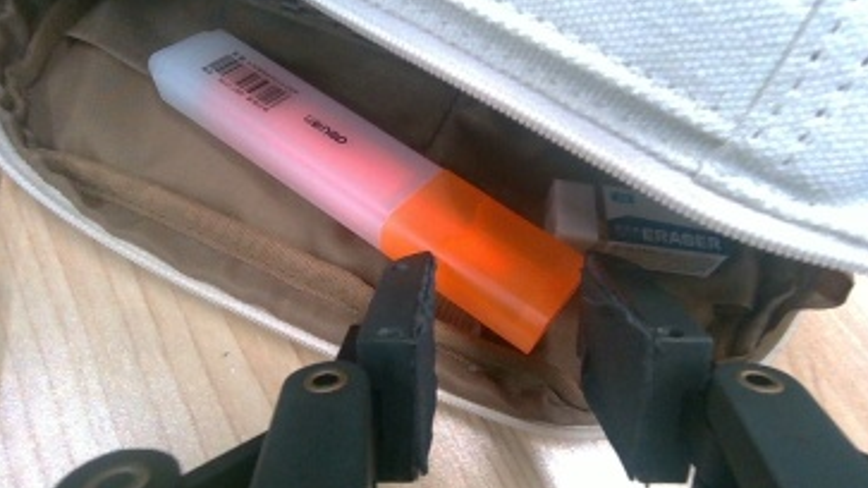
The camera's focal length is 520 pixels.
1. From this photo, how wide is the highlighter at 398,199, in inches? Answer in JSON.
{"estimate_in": 0.9}
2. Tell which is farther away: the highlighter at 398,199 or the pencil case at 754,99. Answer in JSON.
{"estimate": "highlighter"}
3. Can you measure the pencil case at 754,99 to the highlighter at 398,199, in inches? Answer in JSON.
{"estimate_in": 2.6}
